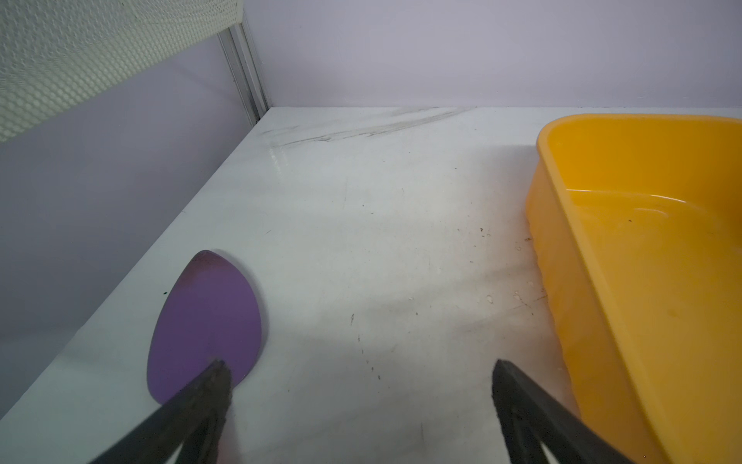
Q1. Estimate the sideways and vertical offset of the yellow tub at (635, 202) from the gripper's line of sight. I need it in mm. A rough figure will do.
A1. right: 229 millimetres, up: 8 millimetres

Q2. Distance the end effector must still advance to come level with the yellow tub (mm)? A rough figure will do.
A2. approximately 139 millimetres

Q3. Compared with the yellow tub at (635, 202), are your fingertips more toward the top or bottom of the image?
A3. bottom

